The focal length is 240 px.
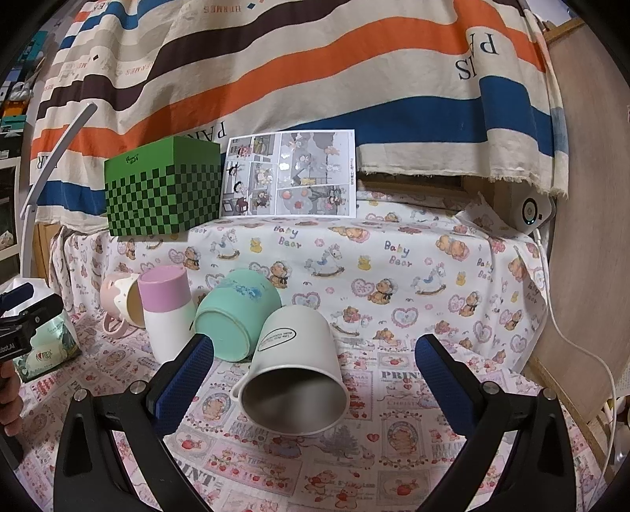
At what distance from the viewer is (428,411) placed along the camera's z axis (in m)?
0.186

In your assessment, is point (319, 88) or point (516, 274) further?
point (319, 88)

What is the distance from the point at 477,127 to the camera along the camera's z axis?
0.233m

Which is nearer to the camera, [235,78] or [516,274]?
[516,274]

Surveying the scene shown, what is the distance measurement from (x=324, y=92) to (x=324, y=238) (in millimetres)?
273

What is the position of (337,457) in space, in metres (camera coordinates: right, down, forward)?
(0.018, 0.153, 0.148)

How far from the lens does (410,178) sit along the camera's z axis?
382 millimetres

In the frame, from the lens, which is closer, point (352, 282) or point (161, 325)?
point (161, 325)

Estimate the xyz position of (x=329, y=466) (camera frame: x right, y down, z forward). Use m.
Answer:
(0.011, 0.156, 0.139)

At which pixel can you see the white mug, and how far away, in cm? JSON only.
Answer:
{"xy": [295, 362], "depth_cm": 15.5}

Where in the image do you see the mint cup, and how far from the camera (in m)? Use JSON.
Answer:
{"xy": [236, 315], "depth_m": 0.237}

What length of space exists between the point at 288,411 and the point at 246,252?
0.635 feet

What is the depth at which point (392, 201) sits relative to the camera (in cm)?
37.1

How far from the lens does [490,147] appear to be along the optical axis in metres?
0.185

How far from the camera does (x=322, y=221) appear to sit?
330 millimetres

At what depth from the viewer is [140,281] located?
0.219 m

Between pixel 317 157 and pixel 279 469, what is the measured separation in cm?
41.2

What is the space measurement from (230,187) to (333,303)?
26.0cm

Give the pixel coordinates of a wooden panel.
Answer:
(582, 236)

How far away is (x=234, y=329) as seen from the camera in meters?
0.238
